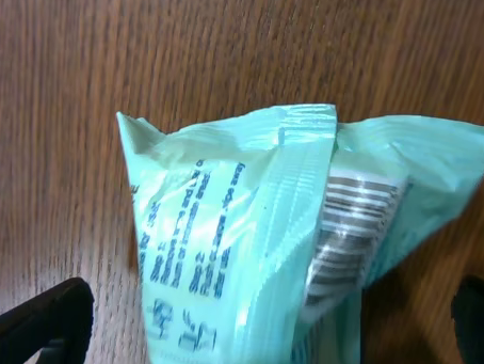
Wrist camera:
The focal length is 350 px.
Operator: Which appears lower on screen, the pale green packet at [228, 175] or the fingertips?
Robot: The fingertips.
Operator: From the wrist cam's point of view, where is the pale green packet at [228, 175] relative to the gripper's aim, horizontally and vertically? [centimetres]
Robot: 1 cm left and 4 cm up.
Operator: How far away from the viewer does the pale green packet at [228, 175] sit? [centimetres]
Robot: 7 cm.
